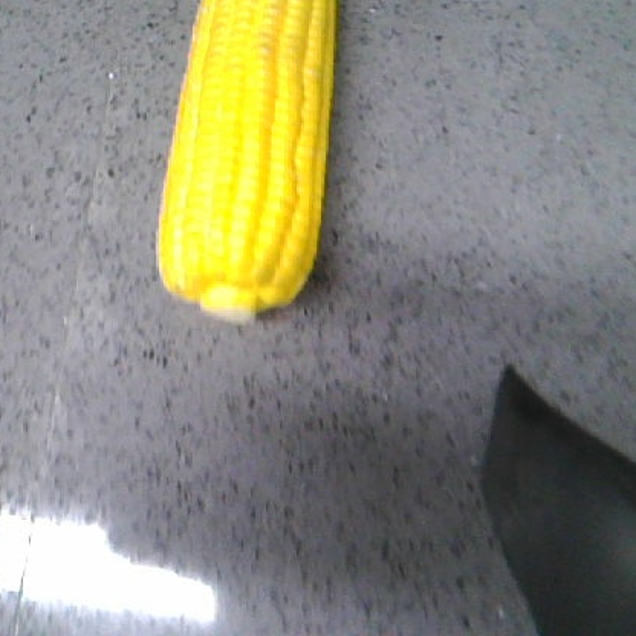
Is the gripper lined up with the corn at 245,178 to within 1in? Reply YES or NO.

YES

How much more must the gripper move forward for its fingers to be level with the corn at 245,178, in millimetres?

approx. 120mm

